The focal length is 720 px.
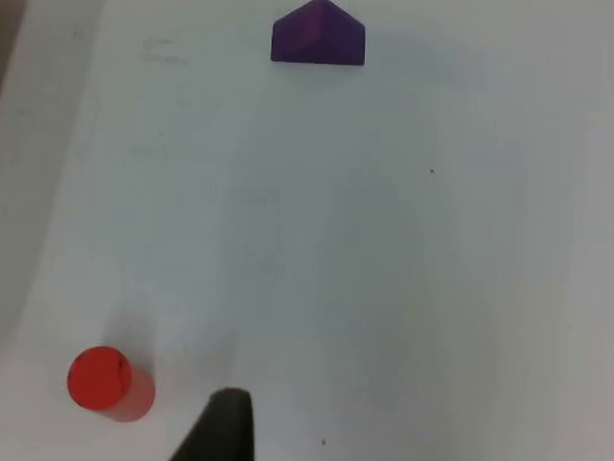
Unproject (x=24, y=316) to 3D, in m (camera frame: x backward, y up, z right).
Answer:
(-0.392, -0.047, -0.155)

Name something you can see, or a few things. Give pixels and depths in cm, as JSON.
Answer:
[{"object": "block", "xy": [318, 31], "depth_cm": 42.9}]

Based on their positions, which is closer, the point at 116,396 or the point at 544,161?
the point at 116,396

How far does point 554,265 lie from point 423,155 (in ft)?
0.32

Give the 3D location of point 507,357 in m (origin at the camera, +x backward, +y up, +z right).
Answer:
(-0.393, -0.069, 0.108)

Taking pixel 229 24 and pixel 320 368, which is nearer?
pixel 320 368

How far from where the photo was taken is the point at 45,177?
42.4cm

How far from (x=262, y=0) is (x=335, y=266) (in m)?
0.19

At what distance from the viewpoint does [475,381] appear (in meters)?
0.39

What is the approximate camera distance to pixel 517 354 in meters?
0.39

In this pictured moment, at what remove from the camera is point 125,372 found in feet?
1.06

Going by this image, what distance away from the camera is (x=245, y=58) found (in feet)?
1.51

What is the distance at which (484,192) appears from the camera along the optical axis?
43.1cm

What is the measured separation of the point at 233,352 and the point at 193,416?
0.129 feet

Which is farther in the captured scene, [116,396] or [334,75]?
[334,75]

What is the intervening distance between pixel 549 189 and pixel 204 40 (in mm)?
232

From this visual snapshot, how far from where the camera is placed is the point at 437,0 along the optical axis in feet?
1.58

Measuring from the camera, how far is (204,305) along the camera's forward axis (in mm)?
397
